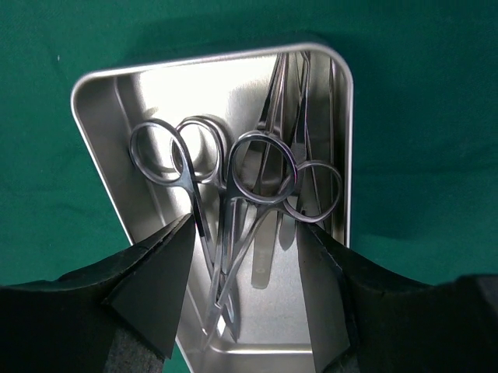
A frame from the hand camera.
How far ahead of the fingertips is the small rectangular steel tray at (223, 85), measured along the gripper's pointing direction? No need to be exact. Answer in a sentence. Answer: The fingertips would draw level with the small rectangular steel tray at (223, 85) after a forward move of 1 inch.
